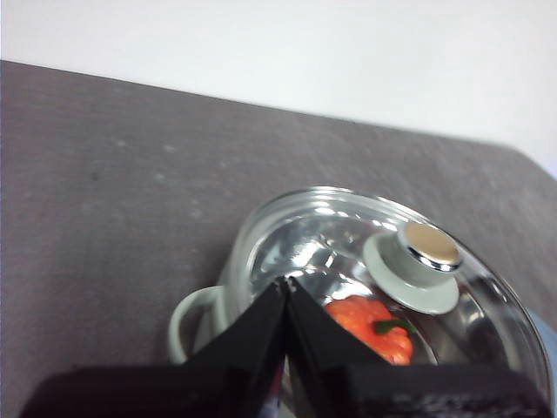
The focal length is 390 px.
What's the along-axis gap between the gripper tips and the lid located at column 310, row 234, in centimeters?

~21.5 centimeters

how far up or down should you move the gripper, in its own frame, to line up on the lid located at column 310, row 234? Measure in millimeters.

down by 76 millimeters

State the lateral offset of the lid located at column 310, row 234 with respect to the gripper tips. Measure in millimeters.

right by 23 millimeters

